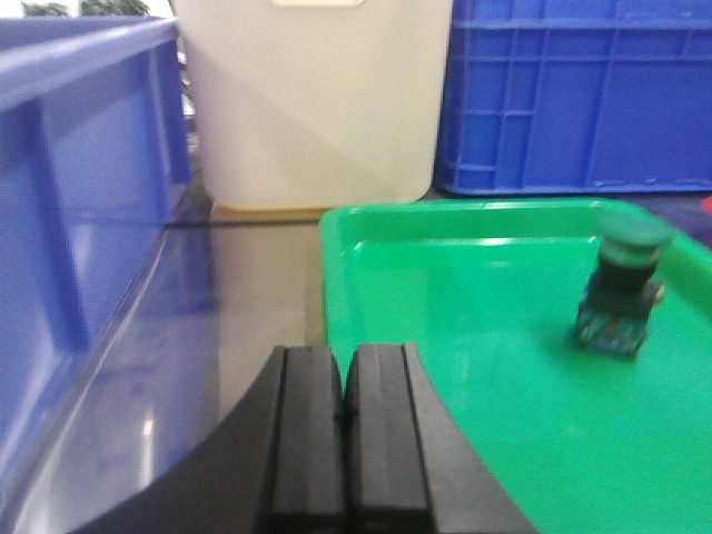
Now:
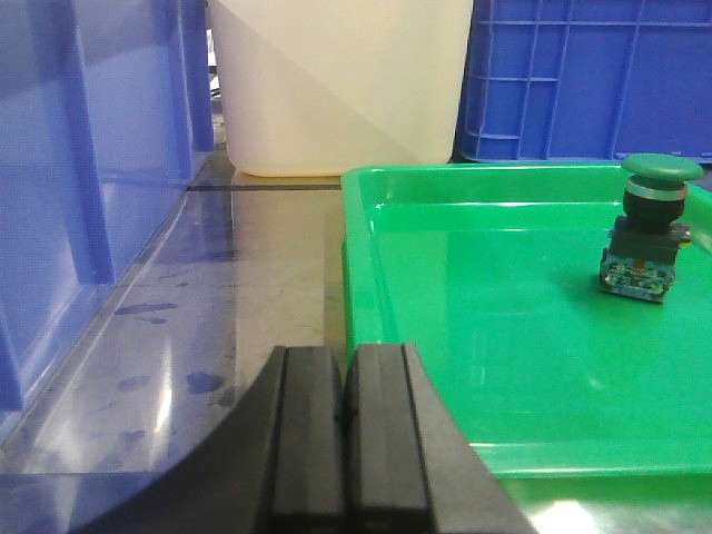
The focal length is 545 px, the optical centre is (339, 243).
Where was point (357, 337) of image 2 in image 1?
hidden
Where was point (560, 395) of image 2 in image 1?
[536, 466]
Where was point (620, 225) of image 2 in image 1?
[594, 282]
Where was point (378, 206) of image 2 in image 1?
[357, 247]
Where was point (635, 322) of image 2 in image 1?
[609, 379]
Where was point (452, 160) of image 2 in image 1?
[431, 191]
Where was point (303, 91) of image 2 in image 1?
[281, 129]
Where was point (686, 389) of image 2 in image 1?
[658, 456]
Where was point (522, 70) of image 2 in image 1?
[498, 104]
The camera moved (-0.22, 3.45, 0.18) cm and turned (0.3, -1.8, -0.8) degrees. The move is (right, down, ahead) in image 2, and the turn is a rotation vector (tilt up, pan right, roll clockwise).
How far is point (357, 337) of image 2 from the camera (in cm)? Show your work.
Match in image 1: hidden, so can't triangulate
Depth ≈ 21.9 cm
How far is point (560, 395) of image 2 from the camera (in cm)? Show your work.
Match in image 1: (536, 466)
Lens distortion: small
Without the rotation = (536, 466) rotated by (-0.3, 1.8, 0.8) degrees = (553, 475)
Shift in y = 475 − 395 = 80 px
Pixels from centre = 475 − 243 = 232 px
Depth = (focal length × move down − pixels from centre × move ahead) ÷ shift = (545 × 3.45 − 232 × 0.18) ÷ 80 = (1880.25 − 41.76) ÷ 80 = 1838.49 ÷ 80 = 23.0 cm
